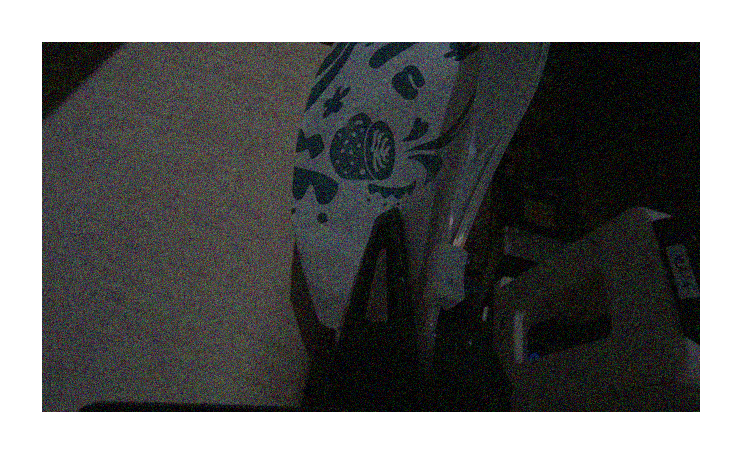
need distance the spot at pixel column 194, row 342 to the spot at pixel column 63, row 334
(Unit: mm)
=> 62mm.
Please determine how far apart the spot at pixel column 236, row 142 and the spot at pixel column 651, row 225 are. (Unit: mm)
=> 319mm.
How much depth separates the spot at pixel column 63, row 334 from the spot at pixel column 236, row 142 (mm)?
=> 81mm.
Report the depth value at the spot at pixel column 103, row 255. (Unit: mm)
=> 190mm.
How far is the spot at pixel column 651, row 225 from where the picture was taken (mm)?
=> 249mm.
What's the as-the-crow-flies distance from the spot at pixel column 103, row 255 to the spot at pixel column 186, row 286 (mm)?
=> 50mm.
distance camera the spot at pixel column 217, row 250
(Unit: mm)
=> 207mm.
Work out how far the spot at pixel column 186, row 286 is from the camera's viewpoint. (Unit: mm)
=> 193mm.
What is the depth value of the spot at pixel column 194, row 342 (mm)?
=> 180mm.
